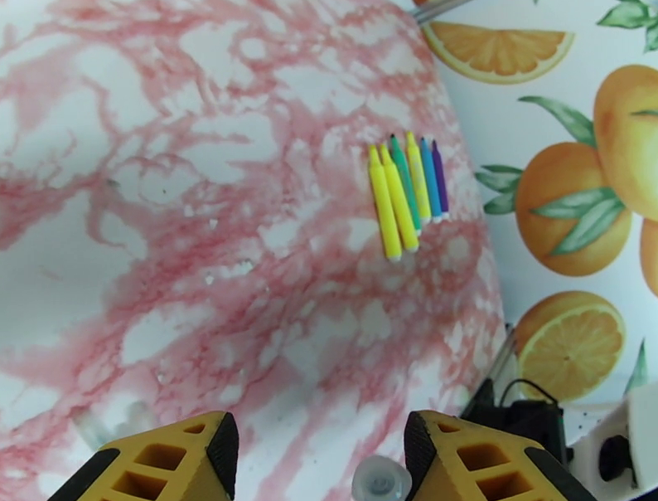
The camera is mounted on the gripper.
Prompt: How much distance separates the camera from the spot at (99,408)?
Response: The spot at (99,408) lies at roughly 0.145 m from the camera.

Prompt: Tell me the distance from the viewpoint to the spot at (246,238).
Response: The camera sees the spot at (246,238) at a depth of 0.241 m.

Prompt: The spot at (61,267) is how far from the camera?
Response: The distance between the lens and the spot at (61,267) is 0.146 m.

Prompt: Between the spot at (210,136) and the spot at (387,196), how far is it?
Response: The distance from the spot at (387,196) to the spot at (210,136) is 0.192 m.

Prompt: What's the camera's distance to the spot at (210,136)?
Response: The estimated depth of the spot at (210,136) from the camera is 0.230 m.

Prompt: Is the spot at (430,483) more remote from the camera than the spot at (387,196)?
Response: no

Prompt: Give me the range from the camera to the spot at (123,267).
Response: The camera is separated from the spot at (123,267) by 0.174 m.

